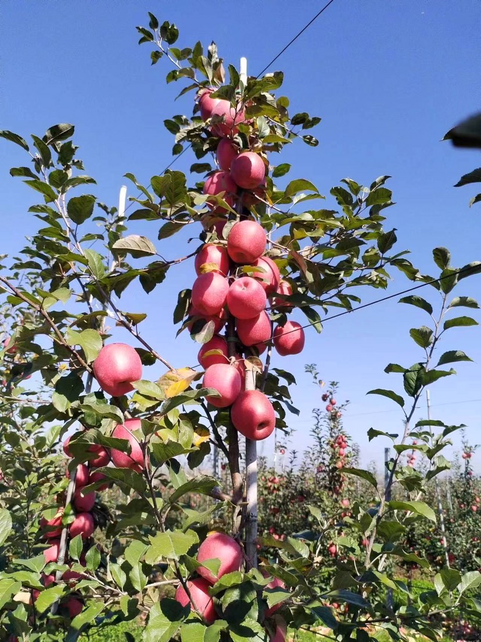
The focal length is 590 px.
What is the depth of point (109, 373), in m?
1.11
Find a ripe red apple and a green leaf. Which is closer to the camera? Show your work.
Ripe red apple: at (221, 553), depth ~ 104.3 cm
Green leaf: at (170, 545), depth ~ 83.6 cm
Depths: 83.6 < 104.3
Answer: green leaf
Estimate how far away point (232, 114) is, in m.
1.42
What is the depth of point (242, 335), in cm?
127.6
